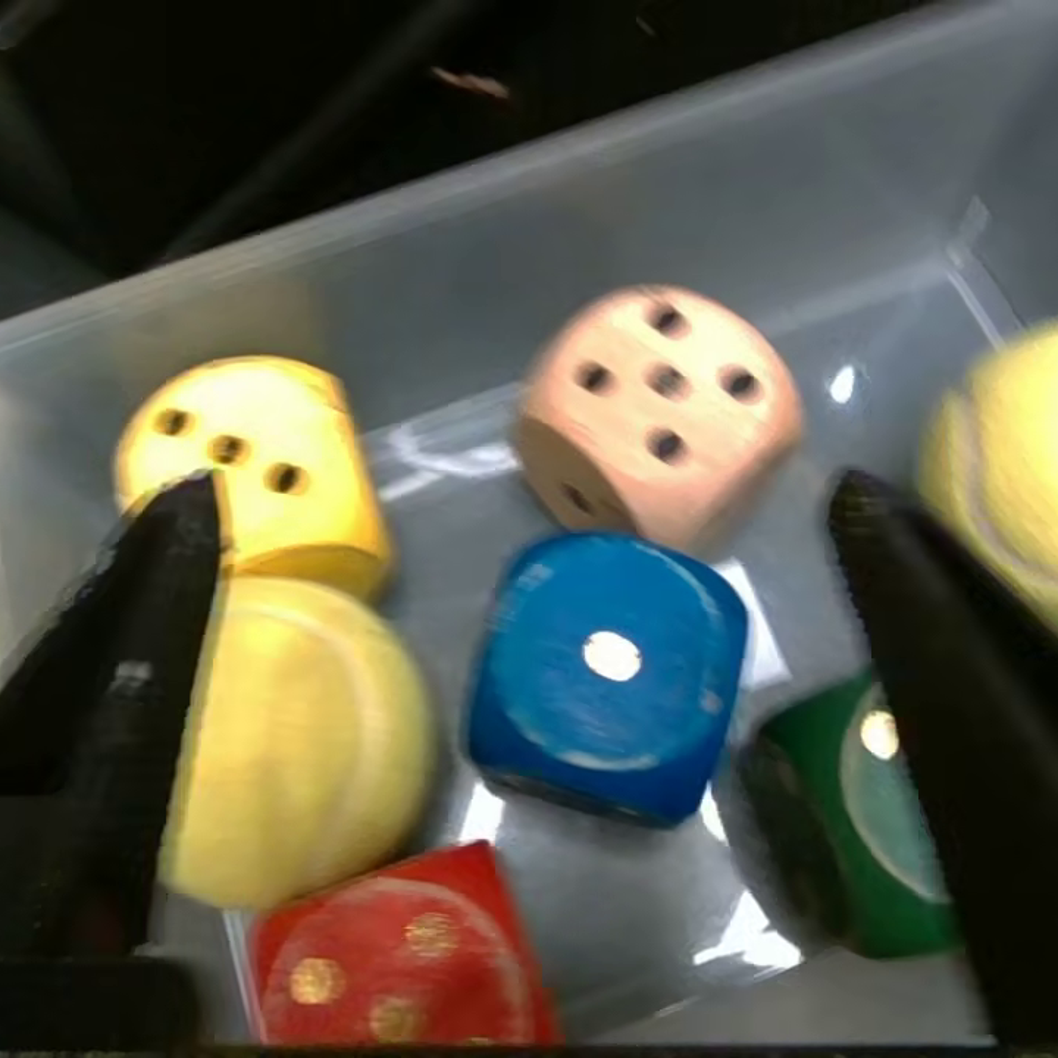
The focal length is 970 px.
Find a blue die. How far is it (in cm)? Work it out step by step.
Position in the image: (607, 678)
Edges: (574, 803), (644, 540)
Size in pixels = sqrt((644 - 574)^2 + (803 - 540)^2) = 272 px
Physical size: about 5.5 cm
Distance = focal length * physical size / size in pixels = 970 * 5.5 / 272 = 19.6 cm
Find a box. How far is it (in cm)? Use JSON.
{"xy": [823, 171], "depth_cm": 23.3}
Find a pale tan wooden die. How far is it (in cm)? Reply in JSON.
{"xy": [660, 406], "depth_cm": 21.5}
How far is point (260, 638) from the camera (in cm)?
19.7
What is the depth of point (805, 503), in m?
0.256
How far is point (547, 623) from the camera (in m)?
0.195
